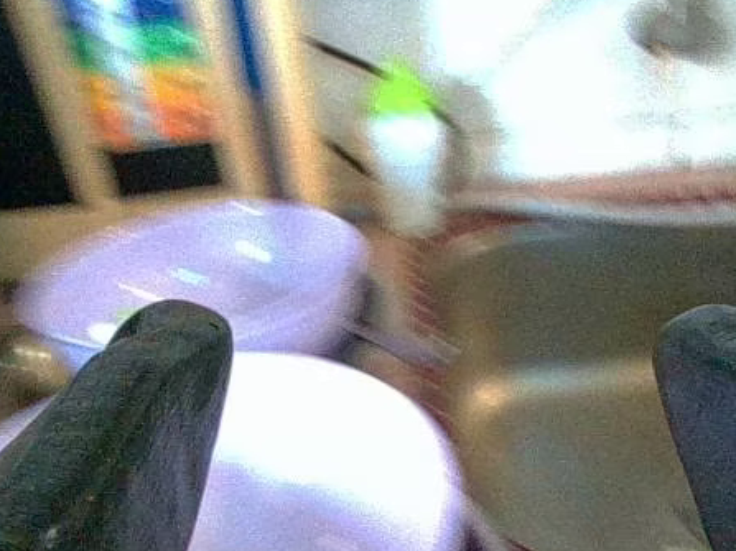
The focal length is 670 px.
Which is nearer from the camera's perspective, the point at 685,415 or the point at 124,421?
the point at 124,421

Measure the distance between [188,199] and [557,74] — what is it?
0.31 meters

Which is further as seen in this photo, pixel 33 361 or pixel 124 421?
pixel 33 361

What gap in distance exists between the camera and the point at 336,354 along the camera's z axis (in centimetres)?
28.8

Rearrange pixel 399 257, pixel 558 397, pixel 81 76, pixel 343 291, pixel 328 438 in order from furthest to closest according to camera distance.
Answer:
1. pixel 558 397
2. pixel 399 257
3. pixel 81 76
4. pixel 343 291
5. pixel 328 438

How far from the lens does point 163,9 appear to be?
348 mm

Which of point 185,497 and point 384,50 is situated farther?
point 384,50

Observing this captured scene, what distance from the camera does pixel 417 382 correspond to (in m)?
0.31

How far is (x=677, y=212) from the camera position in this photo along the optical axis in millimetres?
469

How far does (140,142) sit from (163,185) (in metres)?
0.03

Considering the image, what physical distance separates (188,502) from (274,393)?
12.5 centimetres

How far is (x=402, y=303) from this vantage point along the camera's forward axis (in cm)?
38.3

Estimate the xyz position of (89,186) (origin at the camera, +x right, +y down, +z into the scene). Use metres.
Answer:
(-0.159, -0.050, 0.387)

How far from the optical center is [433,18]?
0.51 m

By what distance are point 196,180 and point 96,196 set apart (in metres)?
0.06

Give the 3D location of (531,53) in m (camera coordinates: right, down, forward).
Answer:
(0.127, -0.172, 0.515)

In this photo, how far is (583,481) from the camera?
1.470 feet

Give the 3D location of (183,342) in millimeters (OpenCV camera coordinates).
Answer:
(-24, 9, 86)

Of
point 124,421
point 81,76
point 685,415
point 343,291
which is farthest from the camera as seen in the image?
point 81,76

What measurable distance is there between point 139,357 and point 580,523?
0.40 metres

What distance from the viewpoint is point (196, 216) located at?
0.36 meters

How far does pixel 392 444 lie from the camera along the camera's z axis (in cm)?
18.5

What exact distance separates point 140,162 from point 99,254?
0.07 m
